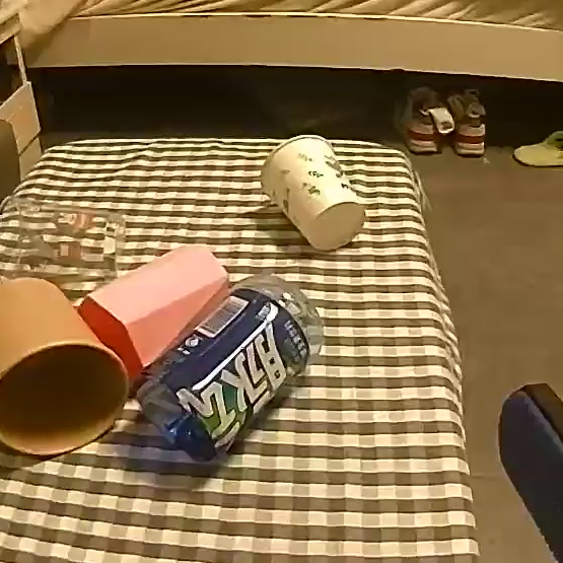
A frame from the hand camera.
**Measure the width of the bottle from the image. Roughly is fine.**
About 6 centimetres, judging by the image.

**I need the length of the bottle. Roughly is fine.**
About 12 centimetres.

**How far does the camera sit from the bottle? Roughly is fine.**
It's about 34 centimetres away.

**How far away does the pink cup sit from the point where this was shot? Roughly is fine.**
Estimated at 40 centimetres.

